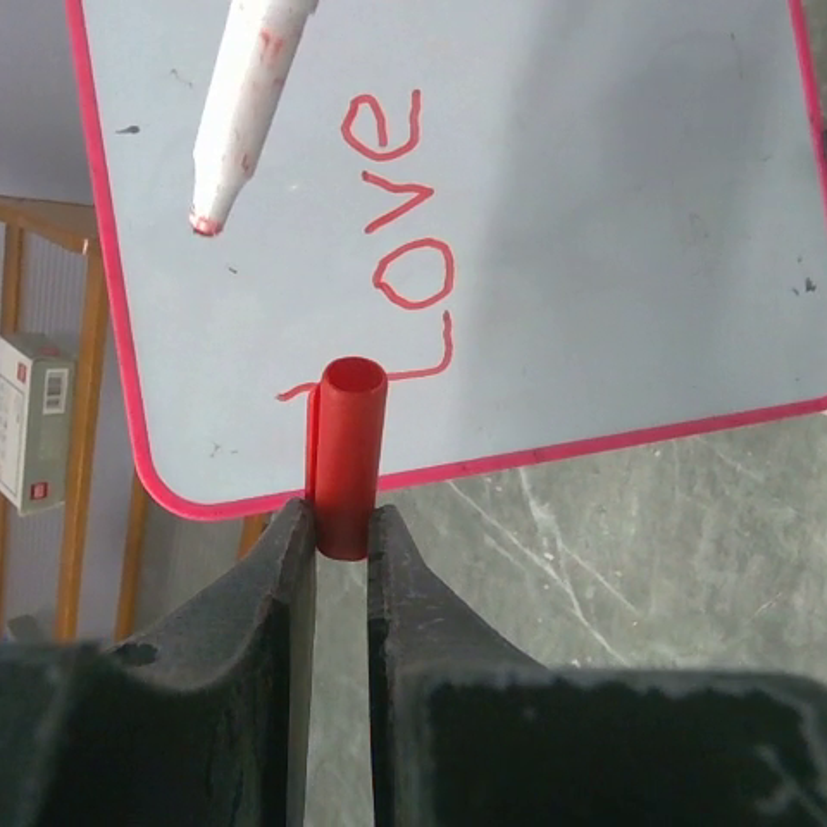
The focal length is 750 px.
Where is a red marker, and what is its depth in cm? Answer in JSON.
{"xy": [348, 395], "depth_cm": 11.7}
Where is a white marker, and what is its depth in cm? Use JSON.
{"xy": [228, 119], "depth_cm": 8.9}
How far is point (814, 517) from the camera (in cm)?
35.7
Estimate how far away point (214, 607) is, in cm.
8.8
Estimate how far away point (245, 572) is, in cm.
10.0
